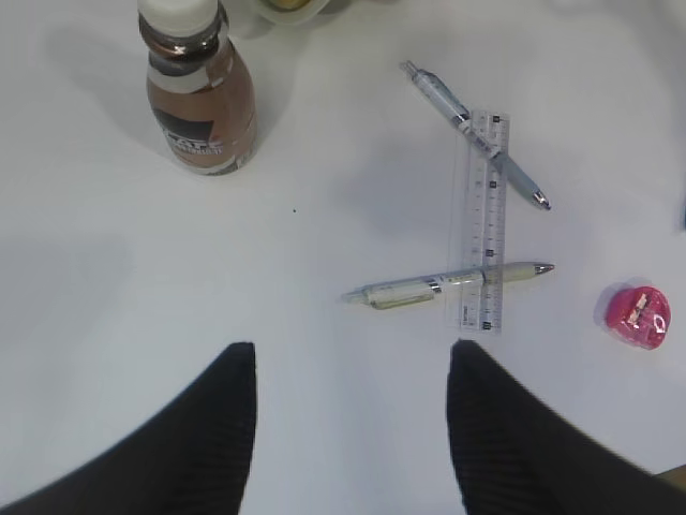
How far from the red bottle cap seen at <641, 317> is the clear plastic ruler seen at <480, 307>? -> Just about 11.1 cm.
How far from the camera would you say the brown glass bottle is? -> The brown glass bottle sits about 25.6 cm away.
